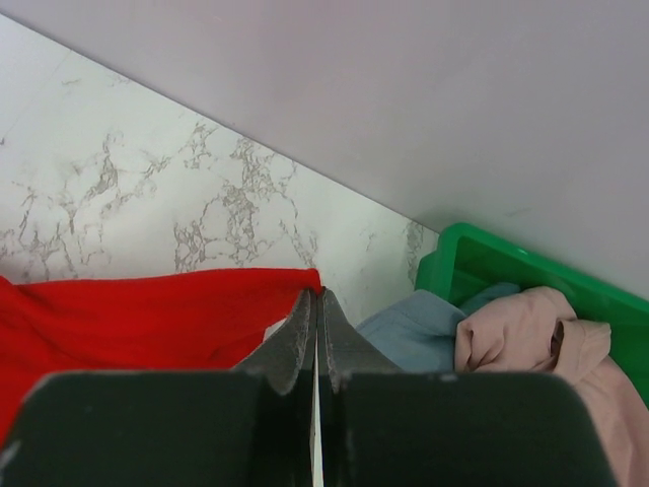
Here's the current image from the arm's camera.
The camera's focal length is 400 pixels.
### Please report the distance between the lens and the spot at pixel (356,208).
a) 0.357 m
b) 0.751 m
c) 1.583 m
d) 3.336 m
a

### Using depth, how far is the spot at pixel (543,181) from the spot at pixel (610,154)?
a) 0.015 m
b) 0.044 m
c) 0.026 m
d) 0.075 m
b

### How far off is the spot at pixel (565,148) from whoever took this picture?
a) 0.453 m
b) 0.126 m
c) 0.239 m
c

